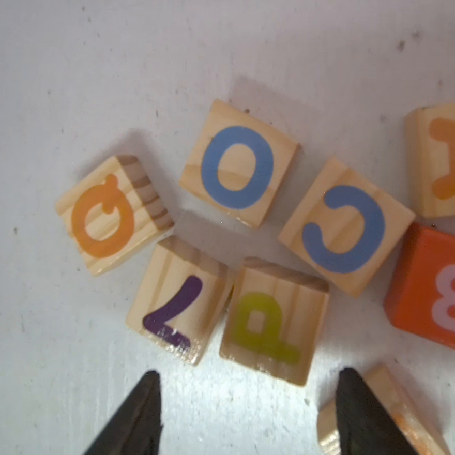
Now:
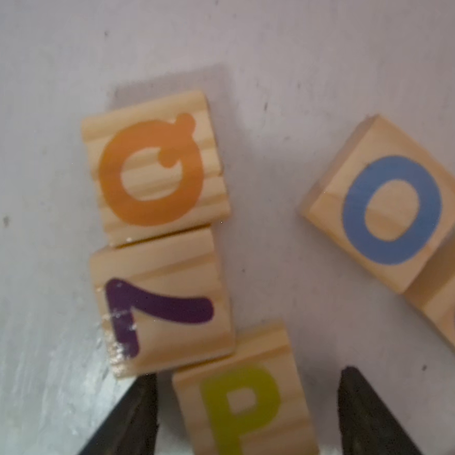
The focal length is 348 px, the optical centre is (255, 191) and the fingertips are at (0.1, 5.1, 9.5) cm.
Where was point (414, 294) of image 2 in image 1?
[273, 228]
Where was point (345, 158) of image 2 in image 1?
[200, 137]
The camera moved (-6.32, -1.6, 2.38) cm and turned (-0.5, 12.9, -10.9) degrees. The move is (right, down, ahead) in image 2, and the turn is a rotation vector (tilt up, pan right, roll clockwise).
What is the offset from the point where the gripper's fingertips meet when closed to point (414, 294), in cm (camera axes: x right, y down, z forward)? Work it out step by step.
Same point in image 1: (273, 228)
Lens distortion: small
Corrected for the turn = (273, 228) rotated by (0.5, -12.9, 10.9) degrees = (187, 221)
Parallax in x = 187 - 414 = -227 px
Pixels from centre = 187 - 255 = -68 px
Depth = (focal length * move right - pixels from centre * move ahead) / parallax = (348 * (-6.32) - (-68) * 2.38) / (-227) = (-2199.36 - (-161.84)) / (-227) = -2037.52 / (-227) = 9.0 cm
Right of the camera ~ 4.1 cm
Down from the camera ~ 2.5 cm
From the fingertips = (right, down, depth) - fingertips = (4.1, 2.5, 9.0) - (0.1, 5.1, 9.5) = (4.0, -2.6, -0.5) cm
Between the fingers? no
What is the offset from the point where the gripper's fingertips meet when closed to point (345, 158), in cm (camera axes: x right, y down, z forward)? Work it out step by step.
Same point in image 1: (200, 137)
Lens distortion: small
Corrected for the turn = (200, 137) rotated by (0.5, -12.9, 10.9) degrees = (128, 113)
Parallax in x = 128 - 345 = -217 px
Pixels from centre = 128 - 255 = -127 px
Depth = (focal length * move right - pixels from centre * move ahead) / parallax = (348 * (-6.32) - (-127) * 2.38) / (-217) = (-2199.36 - (-302.26)) / (-217) = -1897.1 / (-217) = 8.7 cm
Right of the camera = (x - centre x) * depth / focal length = (345 - 255) * 8.7 / 348 = 2.2 cm
Down from the camera = (y - centre y) * depth / focal length = (158 - 191) * 8.7 / 348 = -0.8 cm
From the fingertips = (right, down, depth) - fingertips = (2.2, -0.8, 8.7) - (0.1, 5.1, 9.5) = (2.1, -5.9, -0.8) cm
Between the fingers? no
